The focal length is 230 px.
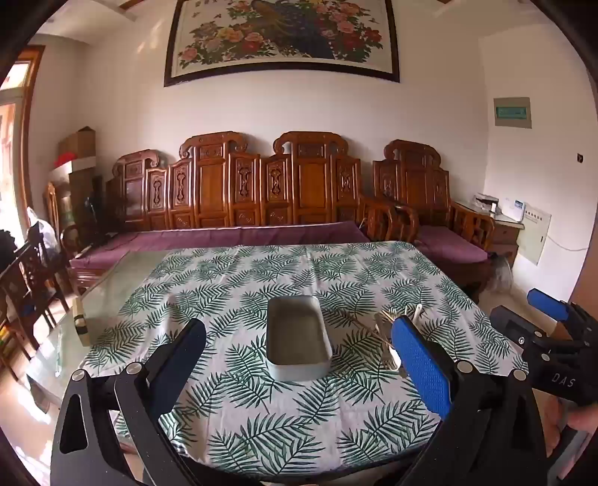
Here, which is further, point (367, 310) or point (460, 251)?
point (460, 251)

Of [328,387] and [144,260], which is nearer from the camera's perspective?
[328,387]

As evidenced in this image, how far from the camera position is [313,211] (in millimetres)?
1574

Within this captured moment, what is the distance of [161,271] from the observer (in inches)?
29.69

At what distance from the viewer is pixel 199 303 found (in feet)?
1.97

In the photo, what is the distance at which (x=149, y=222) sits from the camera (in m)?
1.52

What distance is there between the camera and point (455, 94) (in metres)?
1.30

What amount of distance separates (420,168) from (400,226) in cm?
71.9

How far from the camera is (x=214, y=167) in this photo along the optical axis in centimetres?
147.1

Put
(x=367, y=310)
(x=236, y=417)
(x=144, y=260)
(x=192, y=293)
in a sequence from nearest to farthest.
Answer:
(x=236, y=417) → (x=367, y=310) → (x=192, y=293) → (x=144, y=260)

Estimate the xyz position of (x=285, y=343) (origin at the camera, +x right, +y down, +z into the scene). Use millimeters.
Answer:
(-30, 196, 483)

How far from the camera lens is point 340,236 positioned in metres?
1.33

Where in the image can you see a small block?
(80,322)

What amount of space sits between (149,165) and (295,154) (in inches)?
45.14

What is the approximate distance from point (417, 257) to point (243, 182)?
119.8 centimetres

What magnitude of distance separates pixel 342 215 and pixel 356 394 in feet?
4.46

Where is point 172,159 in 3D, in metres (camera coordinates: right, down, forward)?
(-0.966, -0.726, 1.463)

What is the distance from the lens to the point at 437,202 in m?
1.58

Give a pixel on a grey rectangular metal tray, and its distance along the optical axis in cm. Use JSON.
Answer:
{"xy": [298, 370], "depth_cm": 37.5}
